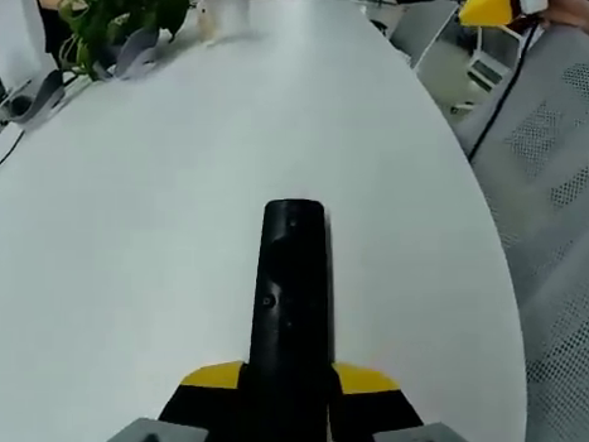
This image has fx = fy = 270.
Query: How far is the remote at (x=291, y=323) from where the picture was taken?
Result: about 11.3cm
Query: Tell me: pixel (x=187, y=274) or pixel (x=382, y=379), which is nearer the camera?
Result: pixel (x=382, y=379)
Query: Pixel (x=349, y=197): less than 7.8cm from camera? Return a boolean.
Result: false
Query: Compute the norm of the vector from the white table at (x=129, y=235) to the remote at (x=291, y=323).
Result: about 14.0cm
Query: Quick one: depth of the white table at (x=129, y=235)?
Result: about 17.1cm
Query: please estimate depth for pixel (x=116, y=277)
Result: about 15.1cm
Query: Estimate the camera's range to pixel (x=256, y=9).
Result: about 73.8cm
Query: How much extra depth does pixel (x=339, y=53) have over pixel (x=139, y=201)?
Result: about 19.3cm
